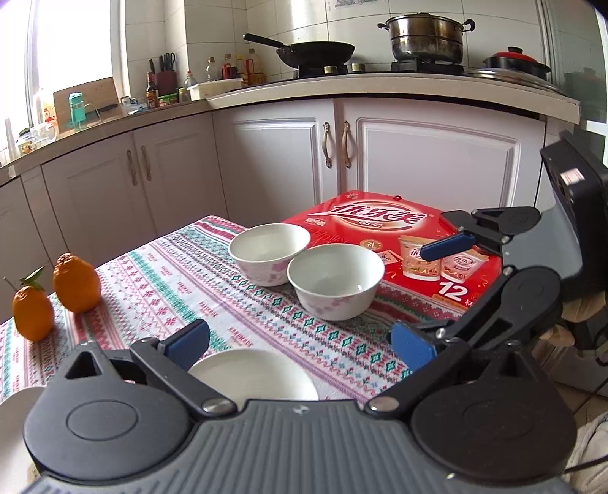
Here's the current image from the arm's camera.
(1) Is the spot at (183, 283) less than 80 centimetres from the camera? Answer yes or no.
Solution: Yes
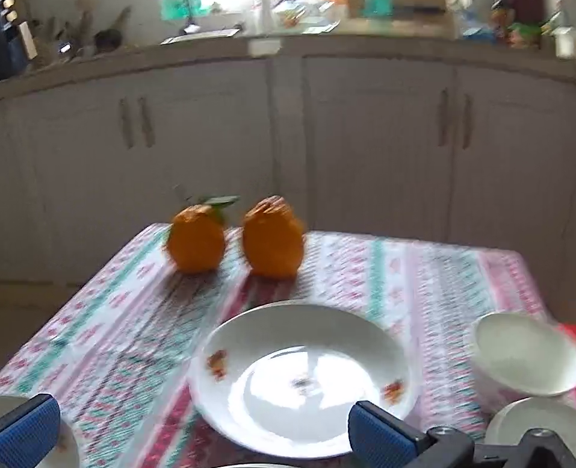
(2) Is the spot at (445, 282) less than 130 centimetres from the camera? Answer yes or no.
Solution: Yes
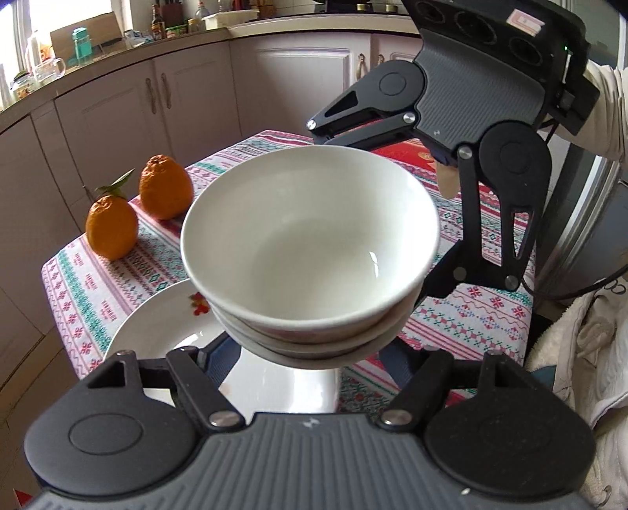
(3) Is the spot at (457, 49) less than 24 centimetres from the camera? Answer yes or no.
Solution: Yes
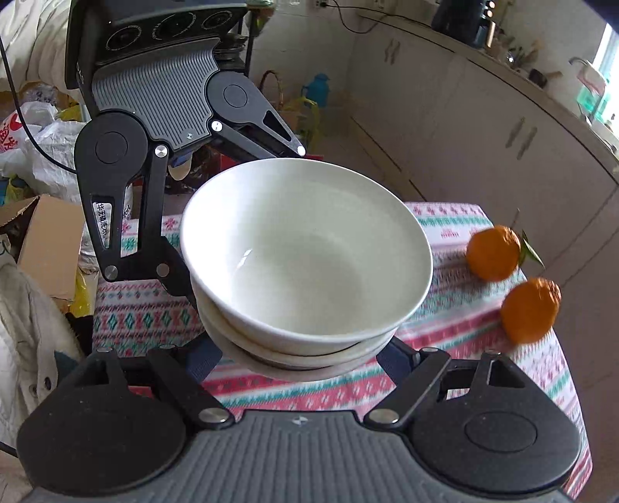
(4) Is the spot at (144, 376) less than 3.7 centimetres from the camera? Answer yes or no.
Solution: No
